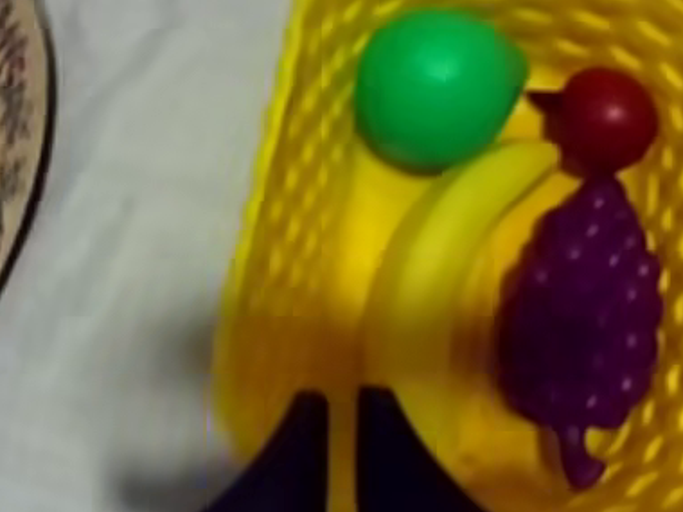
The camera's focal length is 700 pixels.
Between the banana seen at [441, 264] and the green pear seen at [434, 90], the one that lies farther from the camera is the banana.
The distance from the camera to the small red fruit seen at [603, 117] is 25.7 cm.
The range from the camera to the point at [680, 151] is 26.6 cm.
distance from the small red fruit seen at [603, 117] to the green pear seen at [434, 90] is roughly 7.4 cm
The point at [680, 263] appears at a camera distance of 25.9 cm.
